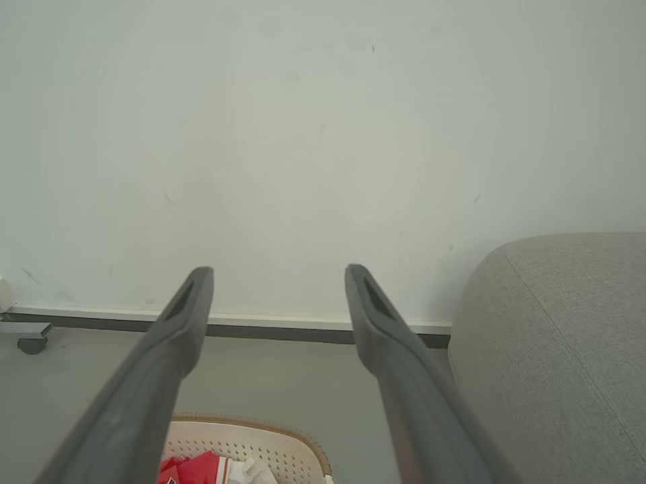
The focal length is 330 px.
Give a pixel on a dark caster wheel, and its distance along the optical axis in centimetres.
Answer:
<32, 346>, 74.0 cm
Along the viewing direction, how far away is the surface at <9, 273>?
Answer:
Approximately 75.7 cm.
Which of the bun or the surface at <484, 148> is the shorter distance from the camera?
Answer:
Not in this picture.
